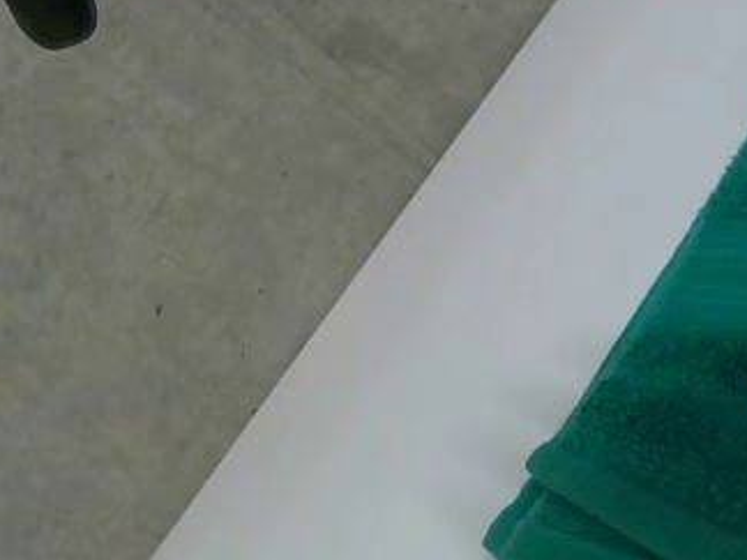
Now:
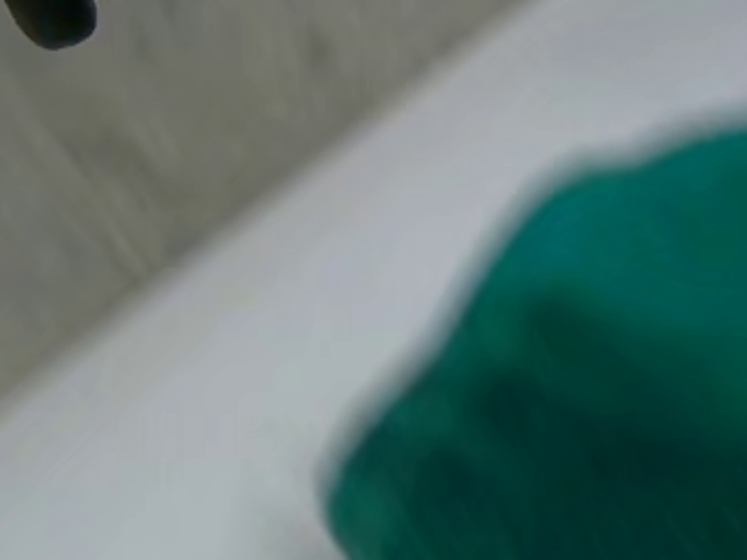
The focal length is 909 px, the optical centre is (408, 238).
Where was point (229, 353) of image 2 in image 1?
[571, 162]
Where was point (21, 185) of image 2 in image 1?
[299, 99]
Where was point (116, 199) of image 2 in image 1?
[382, 91]
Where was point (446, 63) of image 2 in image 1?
out of view
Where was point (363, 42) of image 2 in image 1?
out of view
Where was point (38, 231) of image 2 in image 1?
[324, 138]
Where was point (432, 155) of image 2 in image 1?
out of view
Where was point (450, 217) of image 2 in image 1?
out of view
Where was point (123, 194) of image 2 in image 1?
[387, 85]
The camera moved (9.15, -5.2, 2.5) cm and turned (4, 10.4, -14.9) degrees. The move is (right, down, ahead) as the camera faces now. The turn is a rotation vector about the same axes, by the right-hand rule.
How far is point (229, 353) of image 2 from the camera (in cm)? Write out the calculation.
Match in image 1: (571, 162)
Lens distortion: small
Corrected for the turn = (571, 162) rotated by (-4, -10.4, 14.9) degrees = (411, 248)
Shift in x = 411 − 229 = 182 px
Pixels from centre = 411 − 408 = 3 px
Depth = (focal length × move right − pixels from centre × move ahead) / shift = (909 × 9.15 − 3 × 2.5) / 182 = (8317.35 − 7.5) / 182 = 8309.85 / 182 = 45.7 cm
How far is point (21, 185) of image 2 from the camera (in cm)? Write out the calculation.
Match in image 1: (299, 99)
Lens distortion: small
Corrected for the turn = (299, 99) rotated by (-4, -10.4, 14.9) degrees = (163, 113)
Shift in x = 163 − 21 = 142 px
Pixels from centre = 163 − 408 = -245 px
Depth = (focal length × move right − pixels from centre × move ahead) / shift = (909 × 9.15 − (-245) × 2.5) / 142 = (8317.35 − (-612.5)) / 142 = 8929.85 / 142 = 62.9 cm
